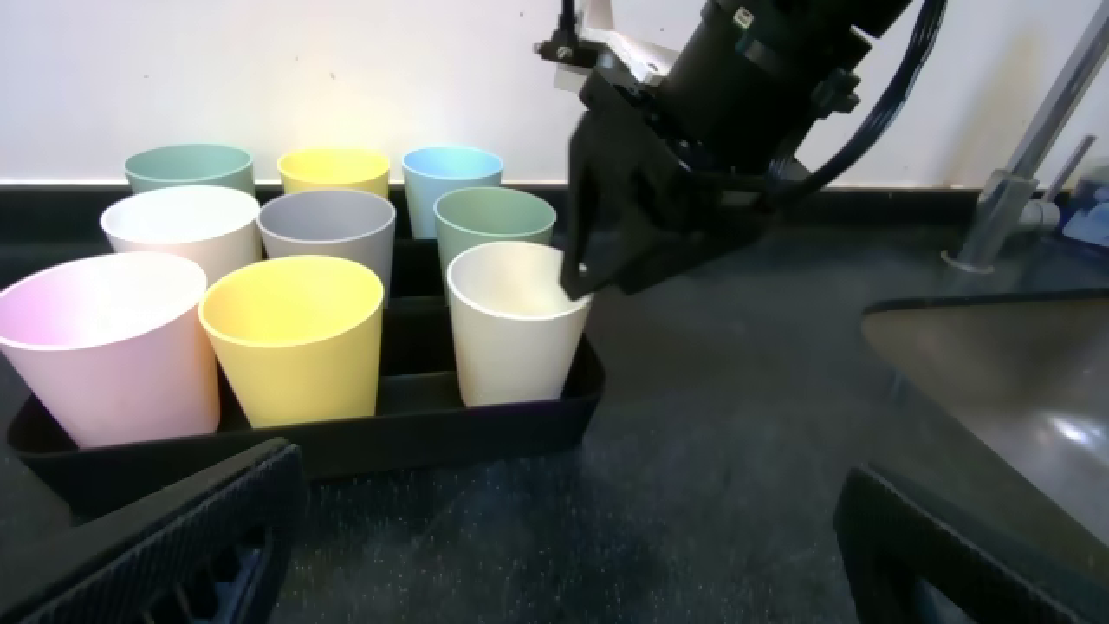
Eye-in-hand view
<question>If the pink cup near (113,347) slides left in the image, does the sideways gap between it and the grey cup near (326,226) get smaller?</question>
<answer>No.</answer>
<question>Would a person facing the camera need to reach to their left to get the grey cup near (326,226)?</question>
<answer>No.</answer>
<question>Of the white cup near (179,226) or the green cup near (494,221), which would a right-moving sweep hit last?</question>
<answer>The green cup.</answer>
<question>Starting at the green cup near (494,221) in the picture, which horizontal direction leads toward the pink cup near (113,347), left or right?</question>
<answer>Left.</answer>
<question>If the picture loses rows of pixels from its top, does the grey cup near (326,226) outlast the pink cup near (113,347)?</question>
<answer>No.</answer>
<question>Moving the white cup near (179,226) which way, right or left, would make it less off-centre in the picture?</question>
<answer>Right.</answer>
